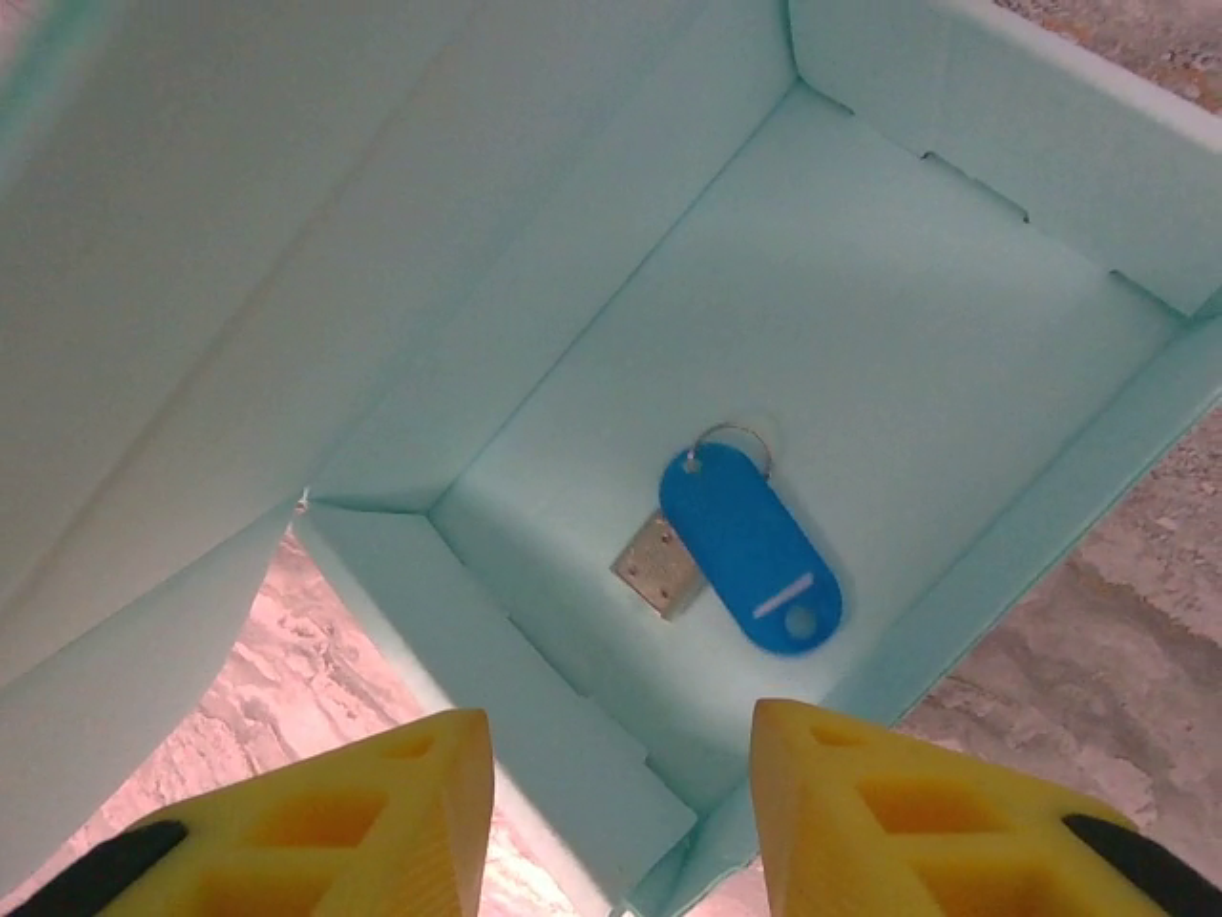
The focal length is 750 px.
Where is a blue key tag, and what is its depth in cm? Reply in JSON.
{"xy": [760, 564], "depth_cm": 15.6}
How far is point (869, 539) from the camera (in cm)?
15.5
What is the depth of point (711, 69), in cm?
15.6
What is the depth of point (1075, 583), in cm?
14.0
